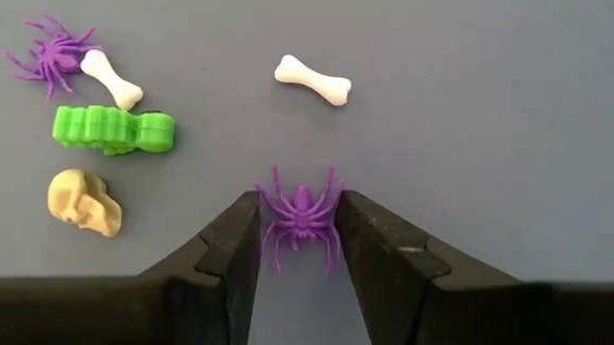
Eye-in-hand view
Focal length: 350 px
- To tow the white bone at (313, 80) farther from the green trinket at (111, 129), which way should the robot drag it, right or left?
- right
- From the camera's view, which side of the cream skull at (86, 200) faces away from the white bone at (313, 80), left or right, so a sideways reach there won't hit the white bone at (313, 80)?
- left
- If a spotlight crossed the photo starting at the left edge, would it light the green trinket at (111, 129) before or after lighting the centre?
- before
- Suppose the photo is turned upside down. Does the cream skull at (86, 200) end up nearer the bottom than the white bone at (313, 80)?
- no
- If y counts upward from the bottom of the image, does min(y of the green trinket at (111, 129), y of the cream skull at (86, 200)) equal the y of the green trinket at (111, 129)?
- no
